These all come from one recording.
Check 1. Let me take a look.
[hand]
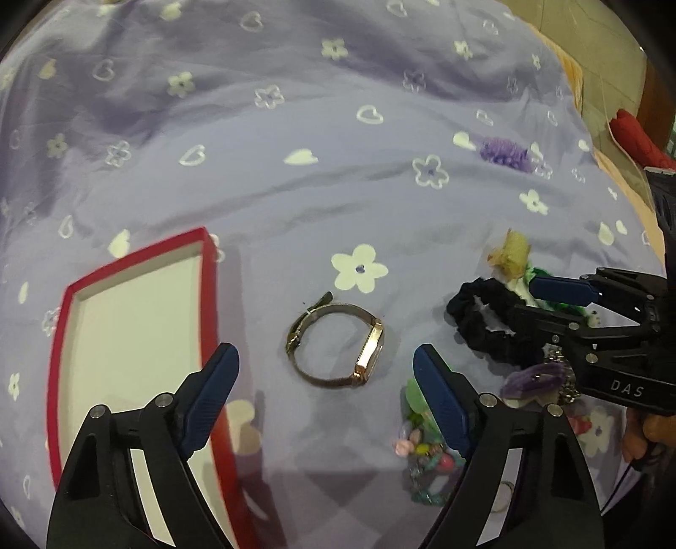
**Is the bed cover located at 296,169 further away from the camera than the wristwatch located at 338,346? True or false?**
True.

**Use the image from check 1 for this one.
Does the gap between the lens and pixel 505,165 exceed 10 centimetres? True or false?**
True.

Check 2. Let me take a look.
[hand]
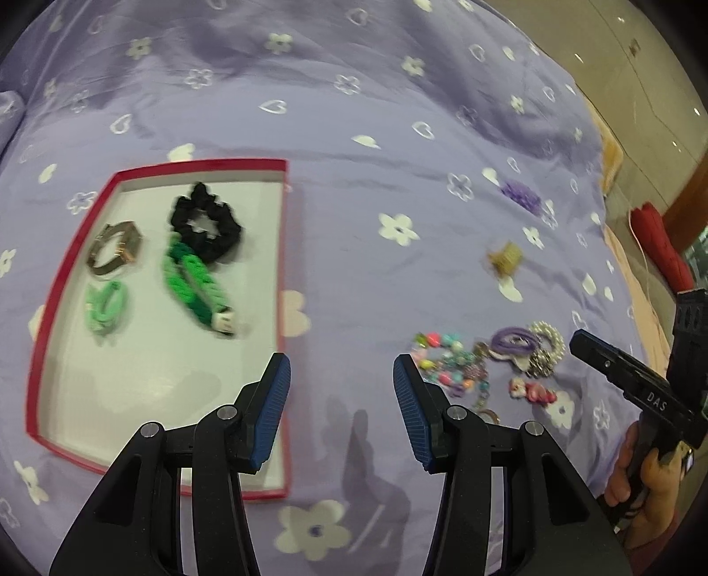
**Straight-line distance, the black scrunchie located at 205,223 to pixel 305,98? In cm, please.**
26.8

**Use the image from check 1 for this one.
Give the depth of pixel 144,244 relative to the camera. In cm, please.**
24.1

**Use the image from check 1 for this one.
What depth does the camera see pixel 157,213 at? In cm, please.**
25.2

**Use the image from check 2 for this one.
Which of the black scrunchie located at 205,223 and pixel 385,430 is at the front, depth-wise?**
pixel 385,430

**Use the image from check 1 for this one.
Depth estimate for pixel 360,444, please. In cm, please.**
13.1

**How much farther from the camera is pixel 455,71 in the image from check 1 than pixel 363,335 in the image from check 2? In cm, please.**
11.4

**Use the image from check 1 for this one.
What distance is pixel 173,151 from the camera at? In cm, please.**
28.3

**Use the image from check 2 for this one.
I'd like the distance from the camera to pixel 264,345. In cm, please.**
18.2

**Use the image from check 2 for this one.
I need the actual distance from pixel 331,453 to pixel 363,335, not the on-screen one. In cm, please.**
8.9

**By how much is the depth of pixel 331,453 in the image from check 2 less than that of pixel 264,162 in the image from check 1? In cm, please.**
11.8

